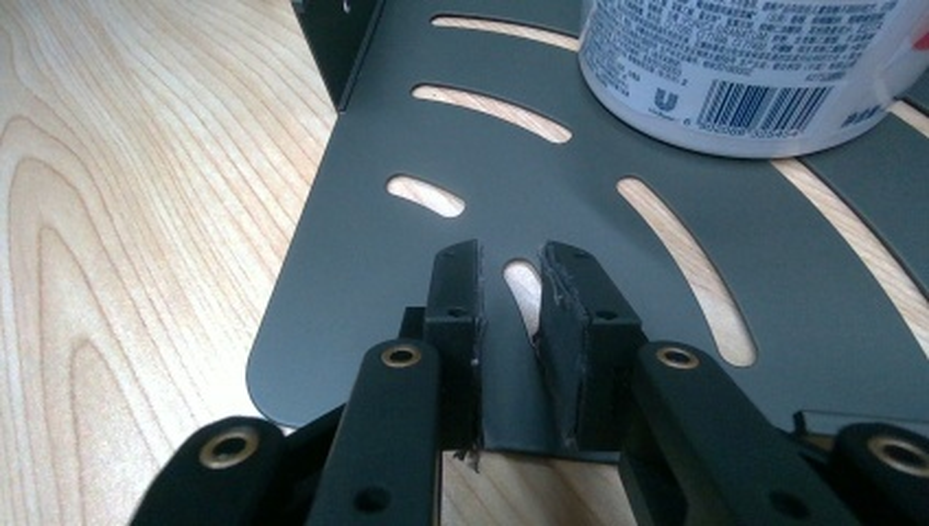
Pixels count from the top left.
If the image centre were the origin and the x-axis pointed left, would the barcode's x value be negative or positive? Negative
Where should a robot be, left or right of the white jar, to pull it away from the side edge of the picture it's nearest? Left
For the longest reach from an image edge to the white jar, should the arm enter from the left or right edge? Left
